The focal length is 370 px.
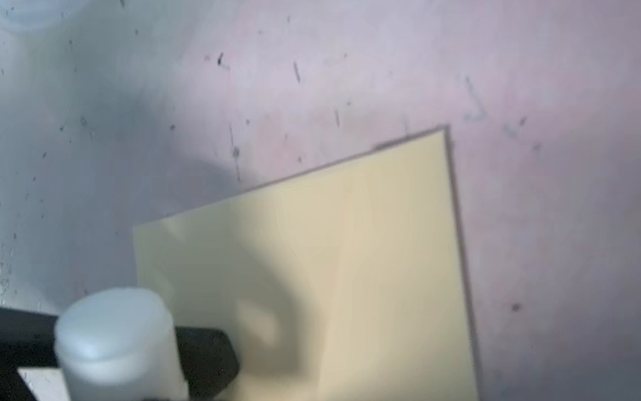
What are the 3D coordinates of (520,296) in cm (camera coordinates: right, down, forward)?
(3.6, 1.7, 6.9)

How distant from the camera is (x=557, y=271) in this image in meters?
0.07

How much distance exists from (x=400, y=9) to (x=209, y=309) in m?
0.09

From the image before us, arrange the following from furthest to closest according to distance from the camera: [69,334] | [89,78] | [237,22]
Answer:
[89,78]
[237,22]
[69,334]

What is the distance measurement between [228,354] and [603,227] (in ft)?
0.29

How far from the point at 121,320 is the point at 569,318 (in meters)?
0.08

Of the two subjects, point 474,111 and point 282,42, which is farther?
point 282,42

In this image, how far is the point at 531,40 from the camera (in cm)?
7.3

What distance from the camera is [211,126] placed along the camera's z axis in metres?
0.11

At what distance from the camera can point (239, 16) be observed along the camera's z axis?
0.11 metres

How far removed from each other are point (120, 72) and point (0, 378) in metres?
0.11

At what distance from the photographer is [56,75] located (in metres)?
0.17

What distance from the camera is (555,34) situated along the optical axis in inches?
2.82

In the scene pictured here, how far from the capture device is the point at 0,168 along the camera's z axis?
21.1 centimetres

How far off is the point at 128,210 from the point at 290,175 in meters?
0.08

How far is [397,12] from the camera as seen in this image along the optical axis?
0.283ft

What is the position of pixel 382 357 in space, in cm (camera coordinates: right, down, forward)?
(1.4, 3.3, 8.0)

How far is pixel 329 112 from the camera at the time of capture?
0.09 meters

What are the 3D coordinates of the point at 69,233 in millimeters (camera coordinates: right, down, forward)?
(-117, 14, 162)

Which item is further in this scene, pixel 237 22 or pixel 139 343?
pixel 237 22

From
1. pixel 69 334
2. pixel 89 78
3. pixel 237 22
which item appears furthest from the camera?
pixel 89 78

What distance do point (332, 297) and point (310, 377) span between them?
2.1cm

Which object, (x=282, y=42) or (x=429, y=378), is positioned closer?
(x=429, y=378)
